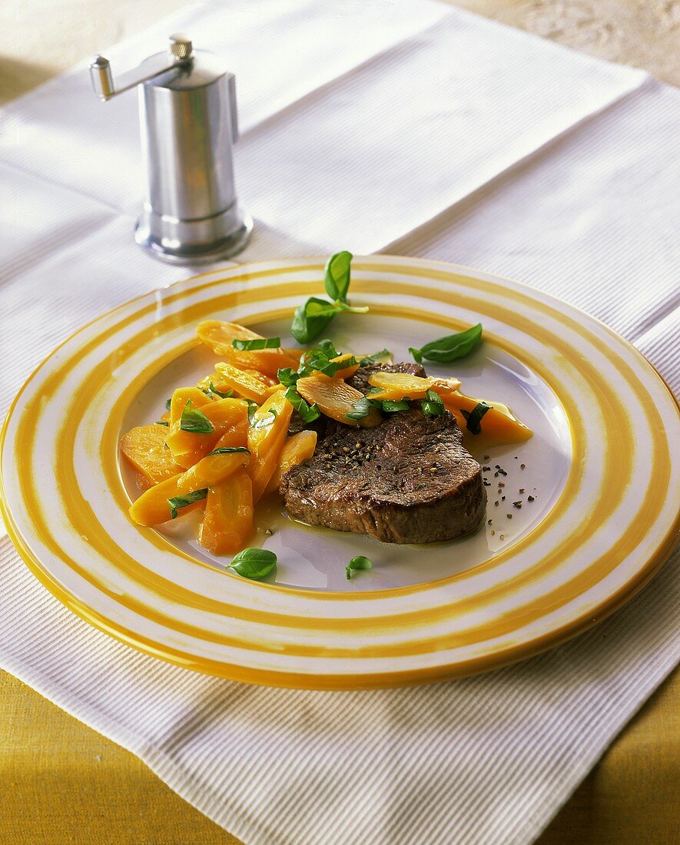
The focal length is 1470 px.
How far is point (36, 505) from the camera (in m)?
0.569
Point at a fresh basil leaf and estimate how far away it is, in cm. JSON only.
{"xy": [449, 346], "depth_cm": 65.0}
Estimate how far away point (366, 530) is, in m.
0.565
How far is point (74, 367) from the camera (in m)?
0.638
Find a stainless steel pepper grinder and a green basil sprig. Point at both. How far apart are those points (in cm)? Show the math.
Stainless steel pepper grinder: pixel (184, 152), depth ≈ 69.9 cm
Green basil sprig: pixel (323, 307), depth ≈ 66.6 cm
Gap across the image ≈ 10.1 cm
Depth gap = 69.9 − 66.6 = 3.3 cm
Distance = √(gap across the image² + depth gap²) = √(10.1² + 3.3²) = 10.6 cm
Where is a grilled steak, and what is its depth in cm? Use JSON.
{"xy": [390, 478], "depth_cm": 57.6}
